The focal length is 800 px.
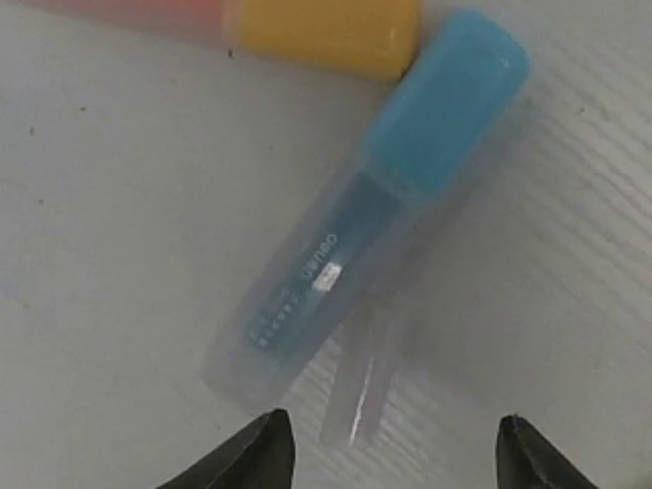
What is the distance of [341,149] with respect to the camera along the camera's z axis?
214mm

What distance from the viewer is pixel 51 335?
0.24 m

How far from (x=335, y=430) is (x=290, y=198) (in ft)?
0.22

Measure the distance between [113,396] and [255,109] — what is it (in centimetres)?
9.2

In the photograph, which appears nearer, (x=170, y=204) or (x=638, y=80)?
(x=638, y=80)

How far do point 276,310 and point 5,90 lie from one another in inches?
3.74

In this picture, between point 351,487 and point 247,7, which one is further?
point 351,487

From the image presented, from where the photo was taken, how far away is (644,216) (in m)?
0.20

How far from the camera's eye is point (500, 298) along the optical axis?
0.21m

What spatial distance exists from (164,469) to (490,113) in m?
0.14

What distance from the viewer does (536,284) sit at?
0.684ft

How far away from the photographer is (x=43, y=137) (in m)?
0.23

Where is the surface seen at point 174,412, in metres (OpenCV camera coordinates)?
(-0.043, 0.049, 0.233)

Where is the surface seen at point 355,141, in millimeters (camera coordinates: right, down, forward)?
(8, -26, 213)

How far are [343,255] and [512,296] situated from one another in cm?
4.7

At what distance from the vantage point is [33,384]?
24.0 cm

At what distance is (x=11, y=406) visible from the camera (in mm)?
242

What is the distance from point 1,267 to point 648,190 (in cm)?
17.9

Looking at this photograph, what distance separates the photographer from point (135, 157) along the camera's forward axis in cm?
22.6

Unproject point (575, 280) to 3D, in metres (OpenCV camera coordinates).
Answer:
(0.066, 0.009, 0.206)

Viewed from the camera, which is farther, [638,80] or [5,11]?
[5,11]
